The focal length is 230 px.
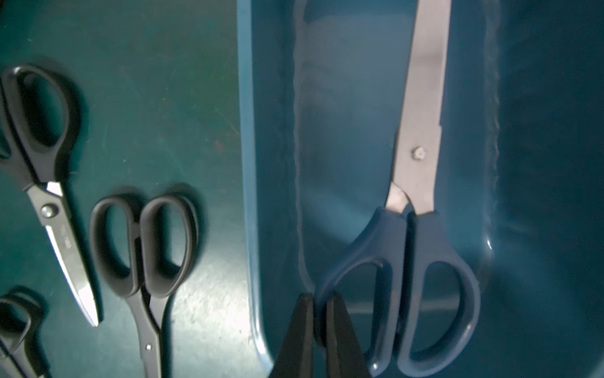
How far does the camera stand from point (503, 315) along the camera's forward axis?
0.146 metres

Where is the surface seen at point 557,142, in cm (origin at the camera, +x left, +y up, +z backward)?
(-13.7, 2.3, -11.8)

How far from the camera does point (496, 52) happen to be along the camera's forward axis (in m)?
0.148

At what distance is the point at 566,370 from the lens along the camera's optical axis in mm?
112

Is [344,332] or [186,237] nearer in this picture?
[344,332]

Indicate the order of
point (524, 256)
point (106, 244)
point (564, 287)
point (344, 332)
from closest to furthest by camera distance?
point (344, 332)
point (564, 287)
point (524, 256)
point (106, 244)

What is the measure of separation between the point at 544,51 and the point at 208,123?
0.678ft

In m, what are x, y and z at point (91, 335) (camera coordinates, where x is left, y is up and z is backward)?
(0.156, -0.101, -0.173)

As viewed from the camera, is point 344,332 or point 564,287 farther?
point 564,287

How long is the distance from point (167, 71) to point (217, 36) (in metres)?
0.042

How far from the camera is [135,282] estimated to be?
6.41 inches

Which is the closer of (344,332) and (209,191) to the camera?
(344,332)

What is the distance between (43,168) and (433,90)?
23.5 cm

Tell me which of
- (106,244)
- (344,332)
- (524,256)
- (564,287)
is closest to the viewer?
(344,332)

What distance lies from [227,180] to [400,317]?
0.423ft

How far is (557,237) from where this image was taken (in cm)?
12.0

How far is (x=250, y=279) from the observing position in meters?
0.098

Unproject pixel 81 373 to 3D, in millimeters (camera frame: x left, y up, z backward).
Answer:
(164, -127, -175)

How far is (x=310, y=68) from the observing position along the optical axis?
5.94 inches

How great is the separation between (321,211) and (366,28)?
11.8 cm

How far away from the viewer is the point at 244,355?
6.81 inches

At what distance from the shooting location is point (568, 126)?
0.113 meters

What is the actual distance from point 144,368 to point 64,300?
7.5 cm
